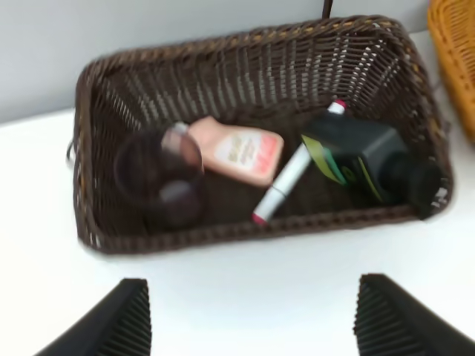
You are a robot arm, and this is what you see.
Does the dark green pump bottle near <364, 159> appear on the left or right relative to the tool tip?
right
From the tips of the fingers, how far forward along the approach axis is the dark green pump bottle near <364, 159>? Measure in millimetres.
217
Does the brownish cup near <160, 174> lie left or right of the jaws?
left
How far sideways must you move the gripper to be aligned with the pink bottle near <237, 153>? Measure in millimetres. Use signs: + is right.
-5
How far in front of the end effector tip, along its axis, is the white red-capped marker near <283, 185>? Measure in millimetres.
292
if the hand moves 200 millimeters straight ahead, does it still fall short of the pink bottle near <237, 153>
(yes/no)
Yes
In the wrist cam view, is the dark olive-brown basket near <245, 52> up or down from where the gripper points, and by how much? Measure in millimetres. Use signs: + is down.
-22
